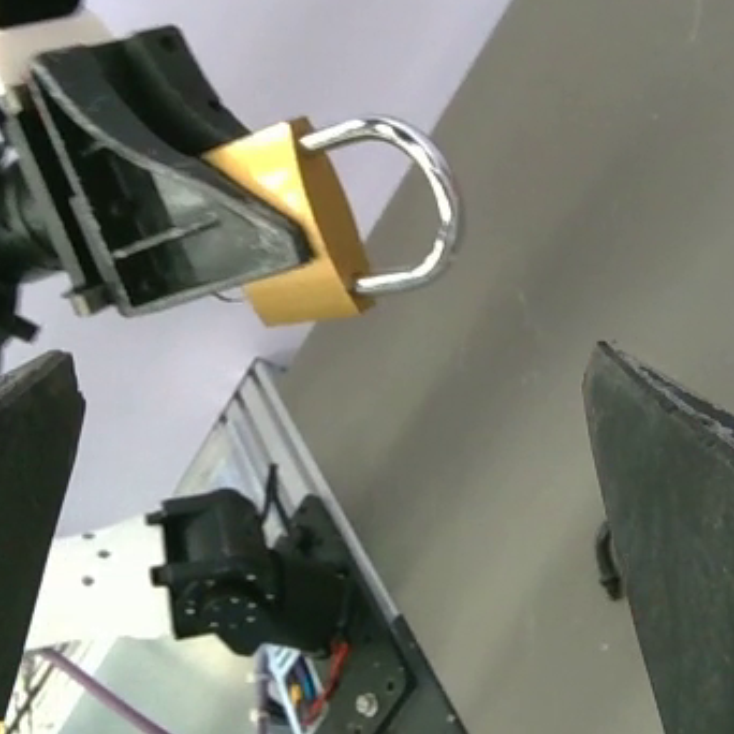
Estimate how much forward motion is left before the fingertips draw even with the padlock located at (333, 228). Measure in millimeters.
99 mm

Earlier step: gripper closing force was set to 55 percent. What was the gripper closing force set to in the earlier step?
The gripper closing force was set to 55 percent.

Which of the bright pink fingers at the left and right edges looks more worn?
Neither is pink; both are dark, nearly black.

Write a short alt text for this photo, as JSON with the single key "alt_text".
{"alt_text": "A robot gripper holds a brass-coloured padlock with a shiny shackle above a grey surface."}

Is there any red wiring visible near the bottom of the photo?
Yes, some red wiring is visible near the bottom.

